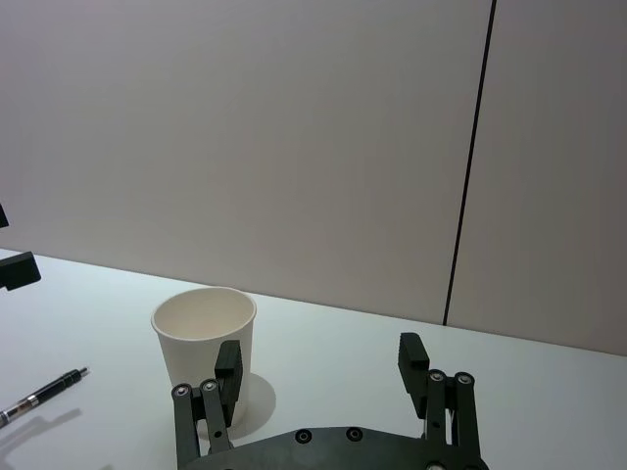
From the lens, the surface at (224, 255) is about 24.2 inches away.
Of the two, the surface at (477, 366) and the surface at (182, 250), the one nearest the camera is the surface at (477, 366).
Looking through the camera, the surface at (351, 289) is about 22.3 inches away.
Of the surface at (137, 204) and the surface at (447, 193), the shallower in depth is the surface at (447, 193).
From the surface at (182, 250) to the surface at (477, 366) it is 18.4 inches.
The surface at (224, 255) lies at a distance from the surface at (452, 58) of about 16.4 inches.
